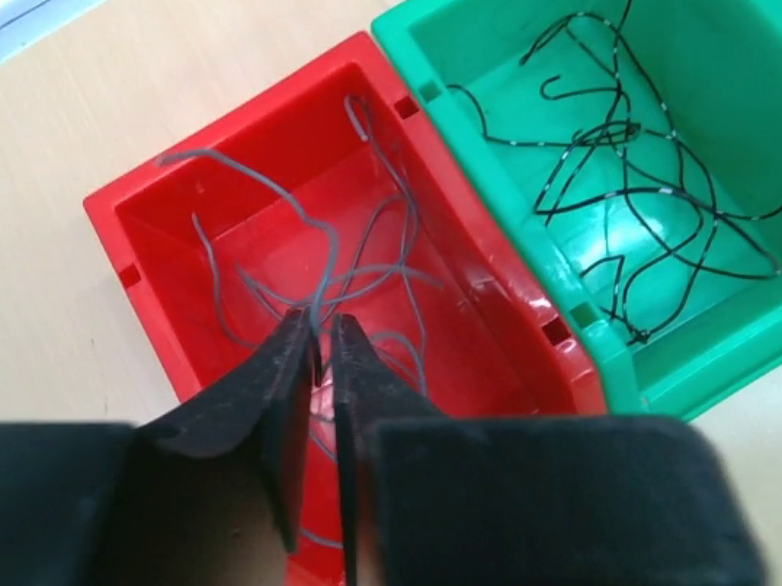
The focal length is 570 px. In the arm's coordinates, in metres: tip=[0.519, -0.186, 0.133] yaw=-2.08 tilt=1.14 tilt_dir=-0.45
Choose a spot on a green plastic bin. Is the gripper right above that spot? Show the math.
Green plastic bin: pixel (714, 32)
Spot straight below the gripper: (320, 321)
Gap right in the picture ≈ 0.138 m
Gap up in the picture ≈ 0.109 m
Picture right, in the arm's axes = (cos(yaw), sin(yaw)) = (cos(-2.08), sin(-2.08)) = (-0.487, -0.873)
Picture up, in the arm's axes = (-sin(yaw), cos(yaw)) = (0.873, -0.487)
Move = gap right × picture right + gap up × picture up = 0.138 × (-0.487, -0.873) + 0.109 × (0.873, -0.487) = (0.028, -0.174) m
Target = tip + move = (0.519, -0.186) + (0.028, -0.174) = (0.547, -0.360) m
Length of the move = √(0.028² + (-0.174)²) = 0.176 m
Lined up (within 0.02 m)? 0.176 ≥ 0.02, so no
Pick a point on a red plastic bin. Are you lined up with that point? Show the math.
Red plastic bin: pixel (486, 368)
Spot straight below the gripper: (320, 321)
Gap right in the picture ≈ 0.055 m
Gap up in the picture ≈ -0.007 m
Picture right, in the arm's axes = (cos(yaw), sin(yaw)) = (cos(-2.08), sin(-2.08)) = (-0.487, -0.873)
Picture up, in the arm's axes = (-sin(yaw), cos(yaw)) = (0.873, -0.487)
Move = gap right × picture right + gap up × picture up = 0.055 × (-0.487, -0.873) + (-0.007) × (0.873, -0.487) = (-0.033, -0.045) m
Target = tip + move = (0.519, -0.186) + (-0.033, -0.045) = (0.486, -0.231) m
Length of the move = √((-0.033)² + (-0.045)²) = 0.056 m
Lined up (within 0.02 m)? 0.056 ≥ 0.02, so no
